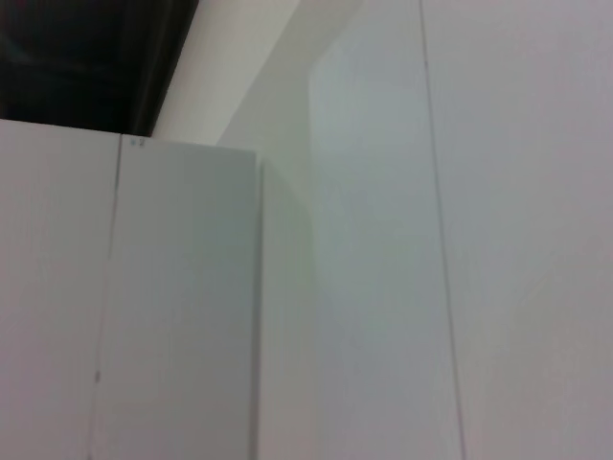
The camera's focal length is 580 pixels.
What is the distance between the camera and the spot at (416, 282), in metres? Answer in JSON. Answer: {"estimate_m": 0.816}
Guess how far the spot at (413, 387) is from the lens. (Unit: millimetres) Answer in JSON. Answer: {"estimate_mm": 802}
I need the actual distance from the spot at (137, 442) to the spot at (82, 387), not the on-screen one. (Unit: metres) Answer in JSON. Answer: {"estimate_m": 0.184}
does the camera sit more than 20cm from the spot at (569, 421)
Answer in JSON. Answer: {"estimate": true}
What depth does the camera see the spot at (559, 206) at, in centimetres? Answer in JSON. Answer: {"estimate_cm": 59.5}
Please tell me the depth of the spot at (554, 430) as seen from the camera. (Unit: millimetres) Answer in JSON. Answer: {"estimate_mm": 578}
